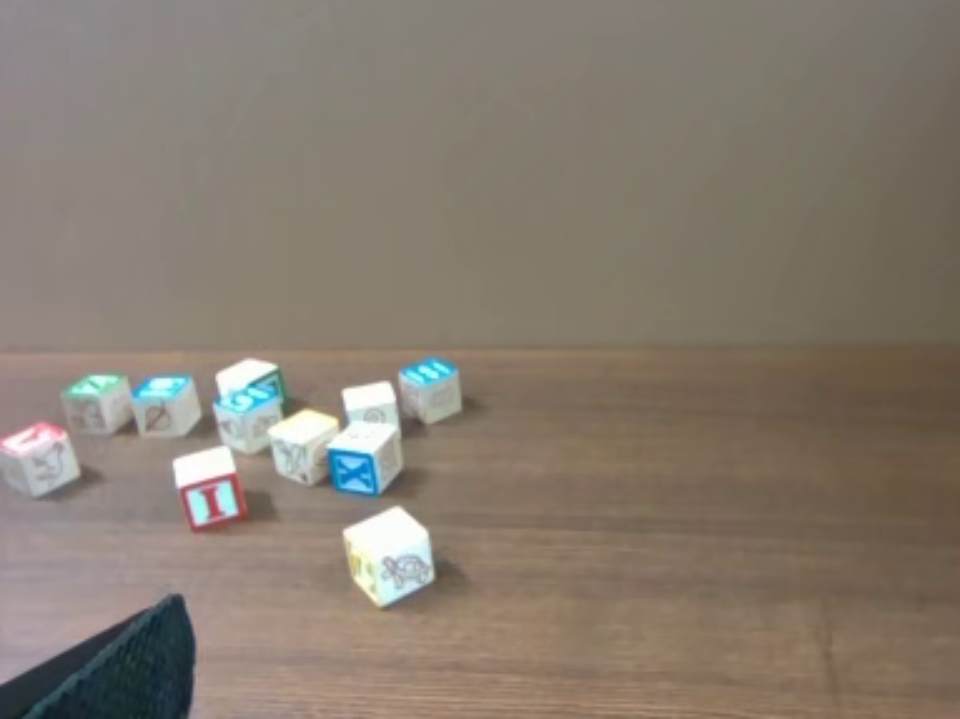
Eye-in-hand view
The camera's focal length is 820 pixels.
Say the depth of the cream cube located at (304, 432). Report lengths in inches. No need to be exact. Format: JSON Answer: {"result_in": 19}
depth of the green-faced cube located at (99, 412)
Report lengths in inches. No need to be exact. Format: JSON Answer: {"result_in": 21}
